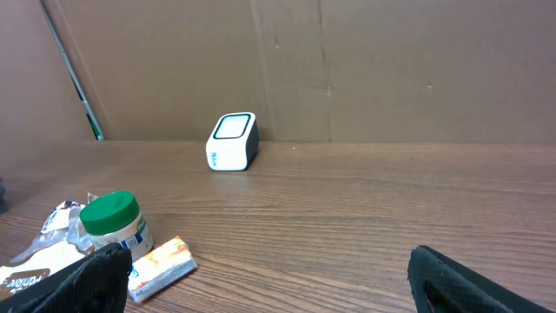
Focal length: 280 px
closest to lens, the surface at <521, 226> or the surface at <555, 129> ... surface at <521, 226>
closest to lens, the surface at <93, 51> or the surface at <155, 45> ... surface at <155, 45>
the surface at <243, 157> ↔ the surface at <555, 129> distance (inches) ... 21.5
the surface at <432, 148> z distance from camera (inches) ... 21.4
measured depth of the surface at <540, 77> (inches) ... 17.7
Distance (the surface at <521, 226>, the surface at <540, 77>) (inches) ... 10.8
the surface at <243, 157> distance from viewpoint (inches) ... 22.3
